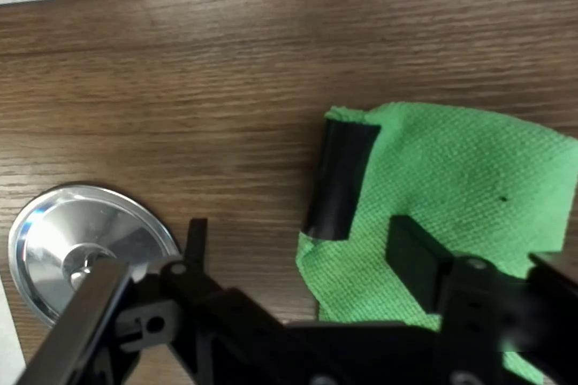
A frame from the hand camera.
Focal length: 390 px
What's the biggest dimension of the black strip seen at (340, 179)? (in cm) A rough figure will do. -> 5 centimeters
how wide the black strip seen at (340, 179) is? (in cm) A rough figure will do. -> 2 centimeters
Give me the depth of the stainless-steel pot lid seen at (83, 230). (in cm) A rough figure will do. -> 21 centimeters
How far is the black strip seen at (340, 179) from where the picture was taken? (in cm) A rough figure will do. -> 17 centimeters
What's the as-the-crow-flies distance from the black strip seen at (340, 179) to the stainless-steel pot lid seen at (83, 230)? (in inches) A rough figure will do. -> 5 inches
